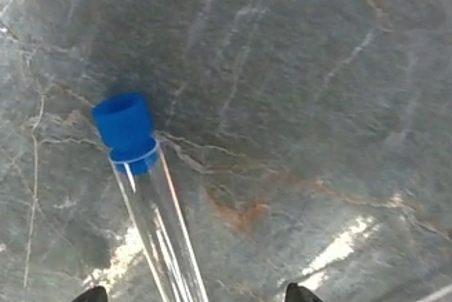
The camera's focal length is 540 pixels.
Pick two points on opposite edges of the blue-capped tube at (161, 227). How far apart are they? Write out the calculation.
Actual size ≈ 1.3 cm
Endpoints: (140, 235), (183, 220)
Size in the image = √((183 − 140)² + (235 − 220)²) = 46 px
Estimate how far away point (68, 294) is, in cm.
16.2
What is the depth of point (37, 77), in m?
0.127
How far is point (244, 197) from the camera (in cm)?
15.1
